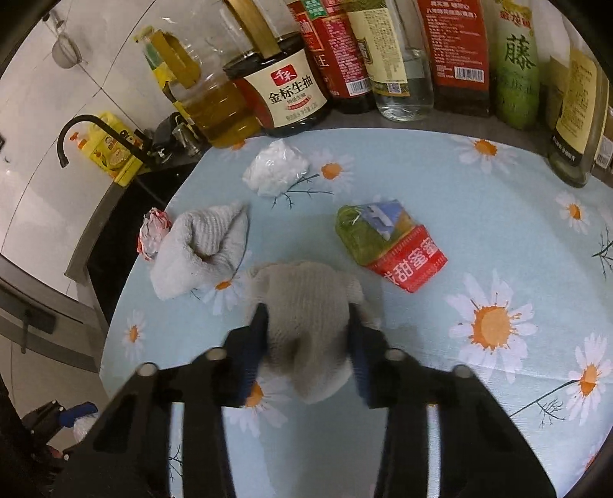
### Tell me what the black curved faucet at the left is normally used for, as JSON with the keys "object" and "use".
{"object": "black curved faucet", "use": "supplying running water for washing and rinsing"}

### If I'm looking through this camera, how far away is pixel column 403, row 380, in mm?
63 mm

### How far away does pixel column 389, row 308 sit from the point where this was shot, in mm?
131 mm

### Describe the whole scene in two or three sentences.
A black gripper reaches over a kitchen counter covered in light blue material with a daisy pattern, where fabric and crumpled packaging lie scattered. A row of bottles stands along the back. A dark sink and a tiled wall are on the left.

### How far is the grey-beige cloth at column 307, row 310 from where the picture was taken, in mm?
103 mm

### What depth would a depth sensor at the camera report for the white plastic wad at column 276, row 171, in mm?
187 mm

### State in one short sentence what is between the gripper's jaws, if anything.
A crumpled light grey cloth is between the jaws.

